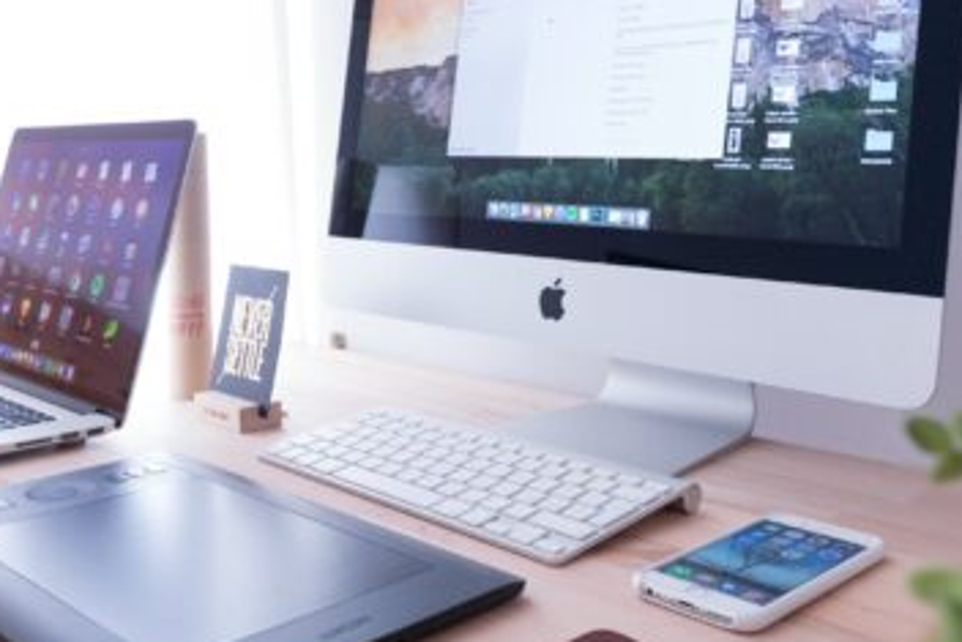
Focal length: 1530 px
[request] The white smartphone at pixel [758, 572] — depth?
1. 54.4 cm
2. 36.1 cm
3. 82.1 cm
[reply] 3
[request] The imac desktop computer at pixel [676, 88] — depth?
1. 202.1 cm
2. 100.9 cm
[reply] 2
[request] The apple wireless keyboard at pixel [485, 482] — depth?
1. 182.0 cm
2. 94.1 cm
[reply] 2
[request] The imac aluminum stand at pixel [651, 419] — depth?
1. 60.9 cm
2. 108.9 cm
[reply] 2
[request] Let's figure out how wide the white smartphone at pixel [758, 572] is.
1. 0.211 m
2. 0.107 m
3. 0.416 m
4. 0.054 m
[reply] 4
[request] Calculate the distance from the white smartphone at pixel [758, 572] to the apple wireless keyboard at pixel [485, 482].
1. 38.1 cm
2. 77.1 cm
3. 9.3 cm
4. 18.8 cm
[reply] 4
